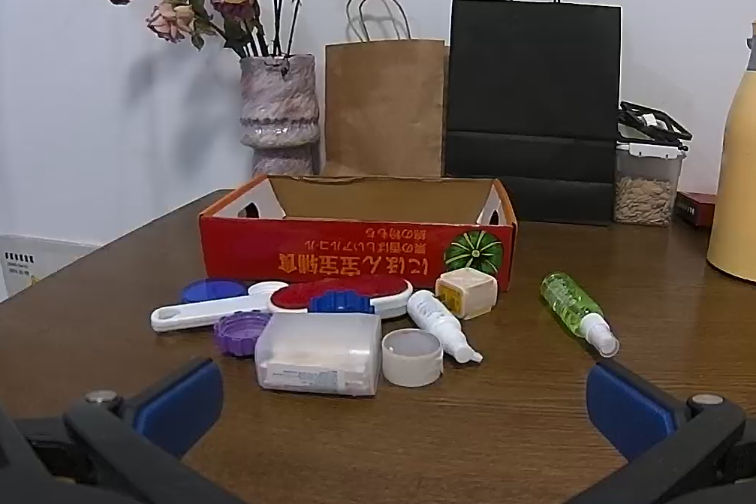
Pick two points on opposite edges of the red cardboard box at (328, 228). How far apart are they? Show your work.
Real span ≈ 33.0 cm
Endpoints: (198, 224), (516, 235)
Span in pixels = √((516 − 198)² + (235 − 224)²) = 318 px
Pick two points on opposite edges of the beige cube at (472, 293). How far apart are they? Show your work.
Real span ≈ 5.3 cm
Endpoints: (449, 271), (490, 311)
Span in pixels = √((490 − 449)² + (311 − 271)²) = 57 px
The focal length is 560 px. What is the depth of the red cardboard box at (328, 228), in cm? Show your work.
Depth = focal length × real span / span in pixels = 560 × 33.0 / 318 = 58.1 cm
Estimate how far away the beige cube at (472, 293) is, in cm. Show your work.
Depth = focal length × real span / span in pixels = 560 × 5.3 / 57 = 52.1 cm
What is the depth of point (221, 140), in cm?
101.9
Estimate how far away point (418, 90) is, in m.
0.857
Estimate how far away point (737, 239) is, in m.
0.587
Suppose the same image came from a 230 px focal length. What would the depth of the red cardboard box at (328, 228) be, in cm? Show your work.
Depth = focal length × real span / span in pixels = 230 × 33.0 / 318 = 23.9 cm
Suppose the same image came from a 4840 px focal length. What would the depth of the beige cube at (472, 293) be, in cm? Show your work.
Depth = focal length × real span / span in pixels = 4840 × 5.3 / 57 = 450.0 cm
